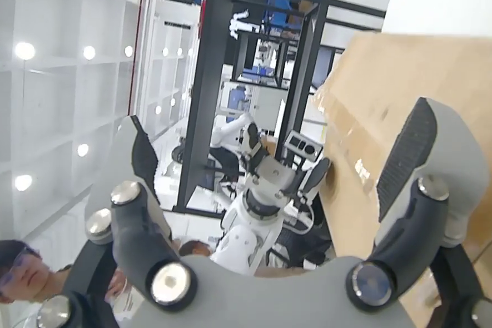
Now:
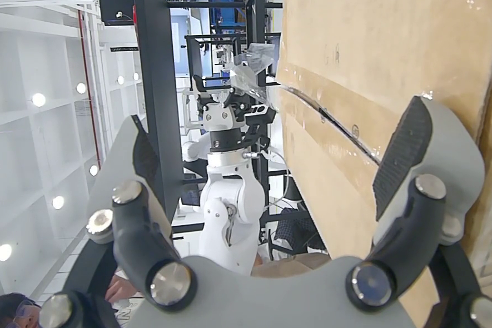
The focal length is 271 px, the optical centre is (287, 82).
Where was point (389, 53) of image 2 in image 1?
hidden
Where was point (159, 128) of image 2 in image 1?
[199, 116]
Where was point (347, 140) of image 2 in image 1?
hidden
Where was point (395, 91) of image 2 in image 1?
hidden
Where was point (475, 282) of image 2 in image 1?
on the gripper
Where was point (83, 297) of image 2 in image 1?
on the gripper
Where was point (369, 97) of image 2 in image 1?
hidden
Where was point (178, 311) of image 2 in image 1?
on the gripper
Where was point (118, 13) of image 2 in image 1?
out of view
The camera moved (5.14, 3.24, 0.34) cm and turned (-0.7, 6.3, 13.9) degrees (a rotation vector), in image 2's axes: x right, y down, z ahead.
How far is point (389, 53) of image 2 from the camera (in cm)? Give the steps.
In image 1: hidden, so can't triangulate
Estimated depth ≈ 12.8 cm
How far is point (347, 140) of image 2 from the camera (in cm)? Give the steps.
In image 1: hidden, so can't triangulate
Estimated depth ≈ 17.8 cm
